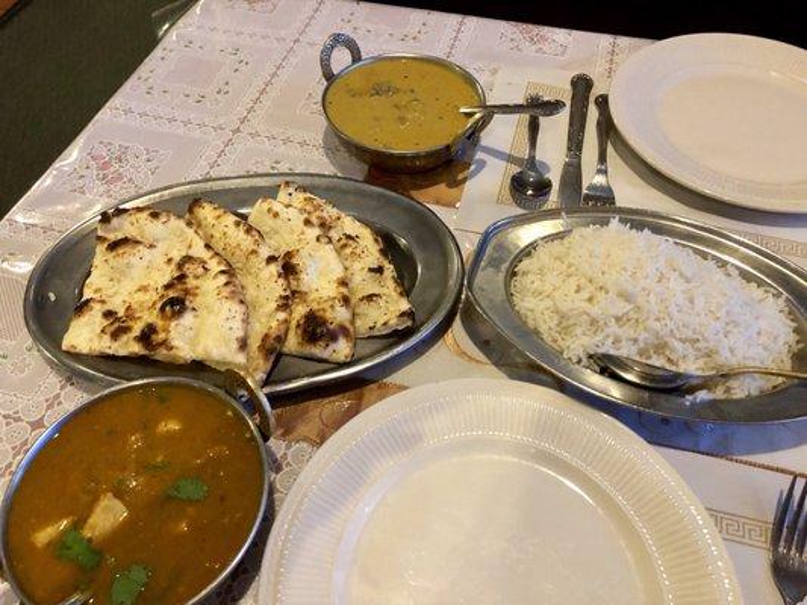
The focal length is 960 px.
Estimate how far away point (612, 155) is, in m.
0.819
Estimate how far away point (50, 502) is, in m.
0.561
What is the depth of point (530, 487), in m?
0.601
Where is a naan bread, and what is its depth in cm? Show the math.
Pixel: (250, 279)
Endpoints: (211, 201), (271, 365)
Size in the image = sqrt((271 - 211)**2 + (365 - 201)**2) = 175 px
Real size ~ 12.2 cm
Distance = focal length * real size / size in the image = 960 * 12.2 / 175 = 66.9 cm
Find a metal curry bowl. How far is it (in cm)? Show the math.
Pixel: (395, 155)
Endpoints: (320, 59), (458, 152)
Size in the image = sqrt((458 - 320)**2 + (152 - 59)**2) = 166 px
Real size ~ 13.2 cm
Distance = focal length * real size / size in the image = 960 * 13.2 / 166 = 76.3 cm
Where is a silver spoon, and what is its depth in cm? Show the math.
Pixel: (530, 174)
Endpoints: (530, 209), (533, 96)
Size in the image = sqrt((533 - 530)**2 + (209 - 96)**2) = 113 px
Real size ~ 9.3 cm
Distance = focal length * real size / size in the image = 960 * 9.3 / 113 = 79.0 cm
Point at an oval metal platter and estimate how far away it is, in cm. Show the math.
Pixel: (236, 194)
Endpoints: (24, 303), (461, 263)
Size in the image = sqrt((461 - 24)**2 + (303 - 263)**2) = 439 px
Real size ~ 31.9 cm
Distance = focal length * real size / size in the image = 960 * 31.9 / 439 = 69.8 cm
